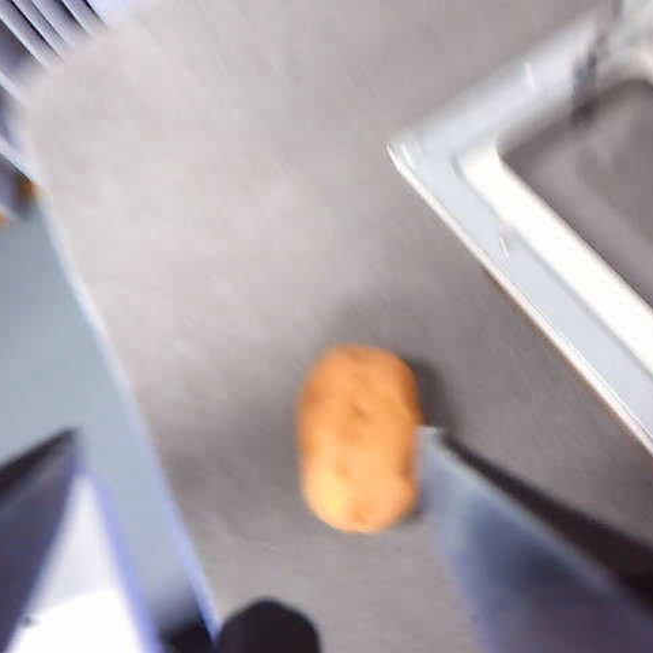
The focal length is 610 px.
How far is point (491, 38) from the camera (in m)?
0.396
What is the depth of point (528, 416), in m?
0.317
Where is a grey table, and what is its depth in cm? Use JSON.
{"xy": [222, 204], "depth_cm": 42.2}
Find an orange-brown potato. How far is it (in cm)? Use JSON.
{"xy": [359, 437], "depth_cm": 28.5}
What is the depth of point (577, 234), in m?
0.340
